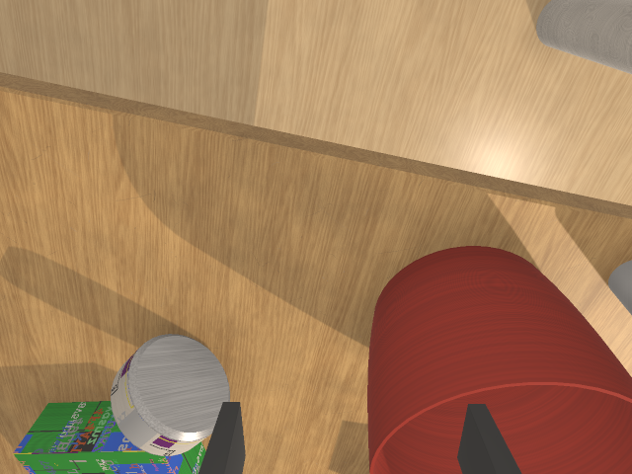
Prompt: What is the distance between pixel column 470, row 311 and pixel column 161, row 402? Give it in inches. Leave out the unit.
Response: 9

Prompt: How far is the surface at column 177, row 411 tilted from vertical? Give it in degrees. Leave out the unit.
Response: 0

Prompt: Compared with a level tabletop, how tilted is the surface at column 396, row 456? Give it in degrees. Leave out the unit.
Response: 88

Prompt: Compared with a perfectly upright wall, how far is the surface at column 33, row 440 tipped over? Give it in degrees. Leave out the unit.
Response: 0

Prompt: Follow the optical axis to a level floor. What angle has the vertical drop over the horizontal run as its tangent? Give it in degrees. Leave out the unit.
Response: 58

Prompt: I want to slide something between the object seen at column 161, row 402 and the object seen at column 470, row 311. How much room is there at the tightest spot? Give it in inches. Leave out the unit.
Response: 5

